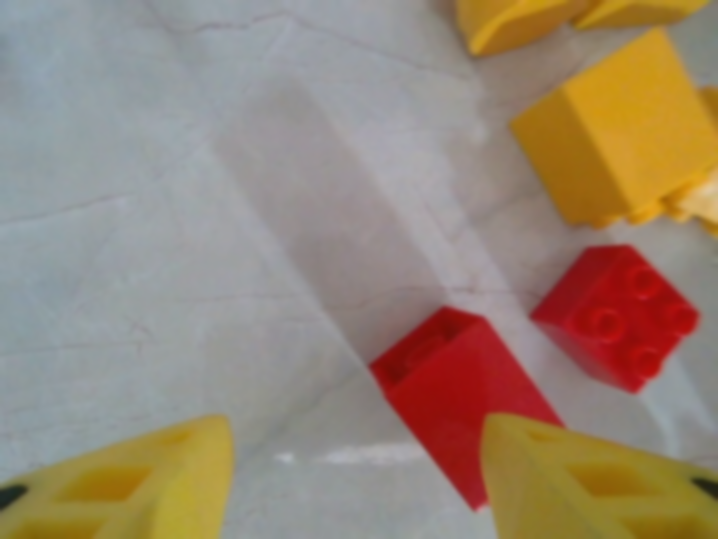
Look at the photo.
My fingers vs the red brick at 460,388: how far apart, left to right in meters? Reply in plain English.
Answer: Around 0.026 m to the right.
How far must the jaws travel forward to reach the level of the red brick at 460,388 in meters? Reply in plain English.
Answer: 0.017 m forward.
